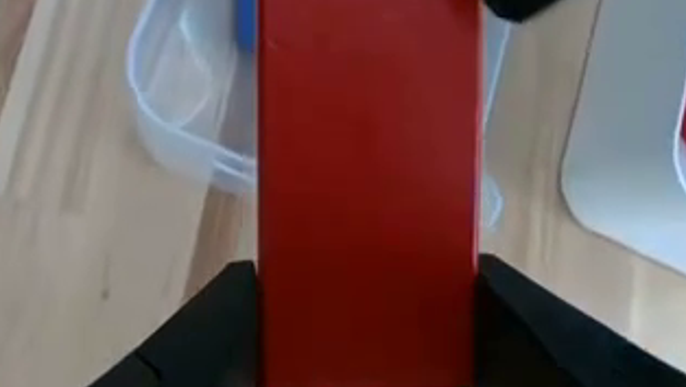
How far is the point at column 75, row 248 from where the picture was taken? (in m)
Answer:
0.275 metres.
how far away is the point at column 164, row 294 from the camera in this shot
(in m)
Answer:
0.285 metres.
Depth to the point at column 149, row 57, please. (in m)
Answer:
0.296 metres.
